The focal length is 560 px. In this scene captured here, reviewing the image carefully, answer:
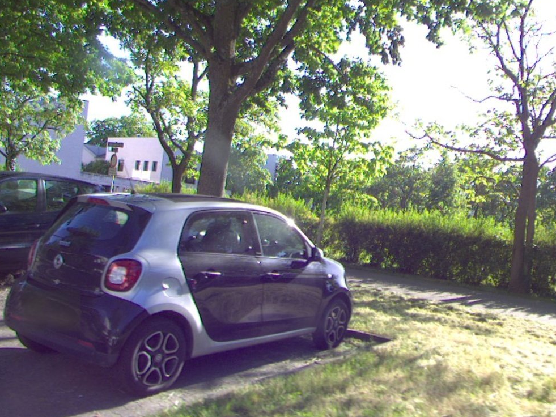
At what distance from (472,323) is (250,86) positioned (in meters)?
6.44

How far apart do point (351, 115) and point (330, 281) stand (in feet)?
48.6

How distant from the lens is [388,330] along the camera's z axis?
705cm

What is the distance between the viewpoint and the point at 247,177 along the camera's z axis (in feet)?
230

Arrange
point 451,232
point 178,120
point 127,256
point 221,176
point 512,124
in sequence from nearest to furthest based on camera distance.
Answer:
point 127,256, point 221,176, point 512,124, point 451,232, point 178,120

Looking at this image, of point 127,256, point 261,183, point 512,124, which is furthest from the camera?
point 261,183

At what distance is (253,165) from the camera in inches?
2872

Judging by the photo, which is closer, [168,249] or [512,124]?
[168,249]

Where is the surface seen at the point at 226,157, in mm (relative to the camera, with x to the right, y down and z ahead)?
(-1052, -1049, 12285)

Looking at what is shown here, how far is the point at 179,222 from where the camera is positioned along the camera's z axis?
480 cm

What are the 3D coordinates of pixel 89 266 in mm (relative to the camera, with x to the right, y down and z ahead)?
(-1423, 431, 4515)

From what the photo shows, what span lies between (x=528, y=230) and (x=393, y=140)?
514cm

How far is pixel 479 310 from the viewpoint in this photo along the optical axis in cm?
1067

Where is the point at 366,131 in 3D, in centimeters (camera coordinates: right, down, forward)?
(295, -246, 1844)

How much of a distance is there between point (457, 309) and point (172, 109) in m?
15.2

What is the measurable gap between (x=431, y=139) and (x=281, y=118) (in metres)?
8.83

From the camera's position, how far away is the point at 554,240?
14.6 meters

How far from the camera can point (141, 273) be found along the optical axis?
14.4ft

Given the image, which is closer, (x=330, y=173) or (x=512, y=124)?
(x=512, y=124)

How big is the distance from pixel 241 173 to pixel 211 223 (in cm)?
6530

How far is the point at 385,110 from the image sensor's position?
593 inches

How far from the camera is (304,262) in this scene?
5968mm
